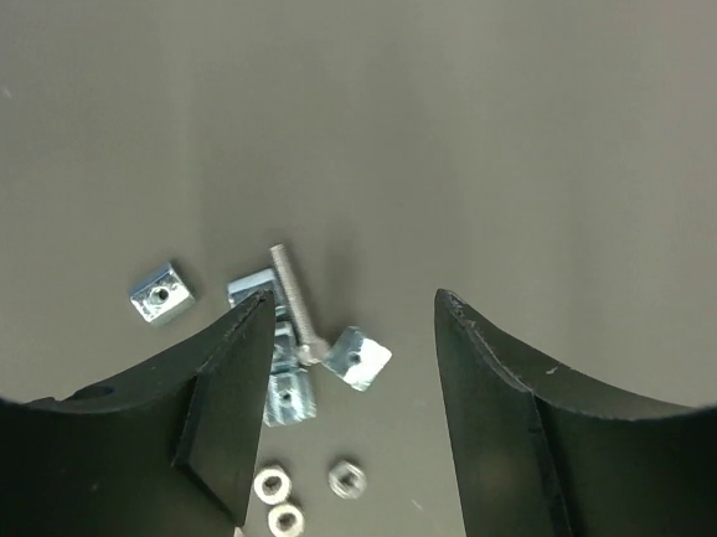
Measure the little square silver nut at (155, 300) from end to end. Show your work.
Actual span: about 2.0 cm
Opposite edges: (139, 312), (182, 282)
Apparent span = sqrt((182 - 139)^2 + (312 - 282)^2) = 52 px
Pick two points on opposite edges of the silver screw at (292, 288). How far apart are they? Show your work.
Actual span: about 5.0 cm
Opposite edges: (278, 244), (317, 362)
Apparent span = sqrt((317 - 278)^2 + (362 - 244)^2) = 124 px
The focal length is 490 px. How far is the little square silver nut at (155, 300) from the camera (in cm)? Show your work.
Distance from the camera = focal length * actual span / apparent span = 490 * 2.0 / 52 = 18.8 cm
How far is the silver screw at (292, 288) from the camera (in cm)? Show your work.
Distance from the camera = focal length * actual span / apparent span = 490 * 5.0 / 124 = 19.8 cm
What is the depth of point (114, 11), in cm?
18.9
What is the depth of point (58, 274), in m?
0.185
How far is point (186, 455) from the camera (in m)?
0.073
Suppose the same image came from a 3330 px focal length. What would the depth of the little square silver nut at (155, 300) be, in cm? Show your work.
Distance from the camera = focal length * actual span / apparent span = 3330 * 2.0 / 52 = 128.1 cm
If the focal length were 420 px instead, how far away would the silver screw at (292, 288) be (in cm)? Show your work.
Distance from the camera = focal length * actual span / apparent span = 420 * 5.0 / 124 = 16.9 cm
